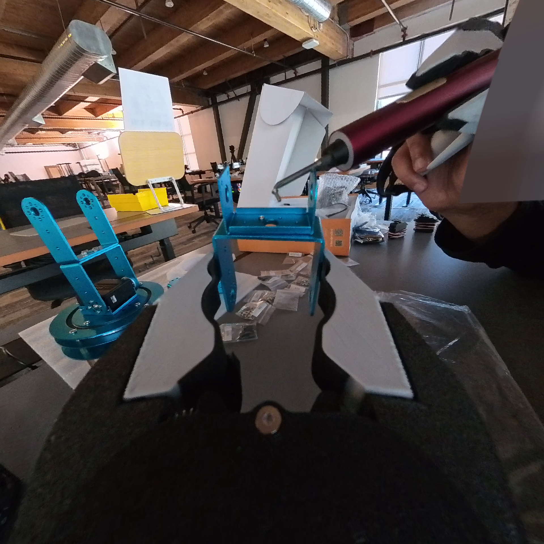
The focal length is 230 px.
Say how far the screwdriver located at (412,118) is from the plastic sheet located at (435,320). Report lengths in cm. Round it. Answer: about 29 cm
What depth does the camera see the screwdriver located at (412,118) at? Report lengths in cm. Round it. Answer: about 11 cm
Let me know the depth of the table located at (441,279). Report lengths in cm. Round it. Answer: about 40 cm
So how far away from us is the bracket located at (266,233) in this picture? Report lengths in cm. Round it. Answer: about 12 cm
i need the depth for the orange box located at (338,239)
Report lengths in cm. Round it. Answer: about 51 cm
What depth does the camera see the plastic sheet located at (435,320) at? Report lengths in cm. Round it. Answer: about 31 cm
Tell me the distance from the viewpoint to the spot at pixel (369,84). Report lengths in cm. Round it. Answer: about 500 cm
